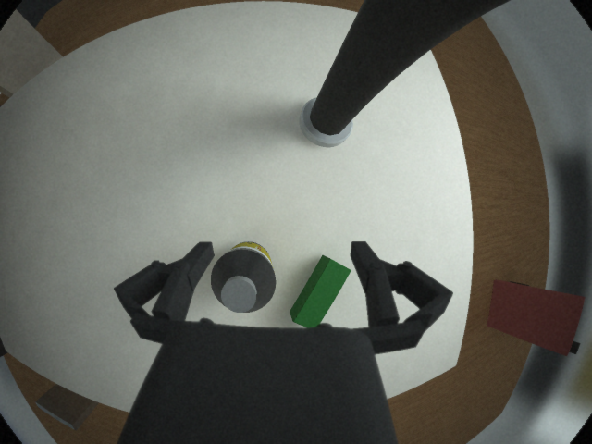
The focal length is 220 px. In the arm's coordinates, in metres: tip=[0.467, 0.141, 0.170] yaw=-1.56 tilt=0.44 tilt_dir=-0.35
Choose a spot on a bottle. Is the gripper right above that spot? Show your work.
Bottle: pixel (240, 286)
Spot straight below the gripper: (268, 234)
Gap right in the image ~ -0.029 m
Gap up in the image ~ -0.037 m
Image right, in the arm's axes = (cos(yaw), sin(yaw)) = (cos(-1.56), sin(-1.56)) = (0.011, -1.000)
Image up, in the arm's axes = (-sin(yaw), cos(yaw)) = (1.000, 0.011)
Move = gap right * image right + gap up * image up = -0.029 * (0.011, -1.000) + (-0.037) * (1.000, 0.011) = (-0.037, 0.029) m
Target = tip + move = (0.467, 0.141) + (-0.037, 0.029) = (0.430, 0.170) m
Distance to move = sqrt((-0.037)**2 + 0.029**2) = 0.047 m
Lined up (within 0.02 m)? 0.047 >= 0.02, so no
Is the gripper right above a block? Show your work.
Block: pixel (319, 292)
Spot straight below the gripper: (268, 234)
Gap right in the image ~ 0.068 m
Gap up in the image ~ -0.082 m
Image right, in the arm's axes = (cos(yaw), sin(yaw)) = (cos(-1.56), sin(-1.56)) = (0.011, -1.000)
Image up, in the arm's axes = (-sin(yaw), cos(yaw)) = (1.000, 0.011)
Move = gap right * image right + gap up * image up = 0.068 * (0.011, -1.000) + (-0.082) * (1.000, 0.011) = (-0.081, -0.069) m
Target = tip + move = (0.467, 0.141) + (-0.081, -0.069) = (0.386, 0.072) m
Distance to move = sqrt((-0.081)**2 + (-0.069)**2) = 0.106 m
Lined up (within 0.02 m)? 0.106 >= 0.02, so no
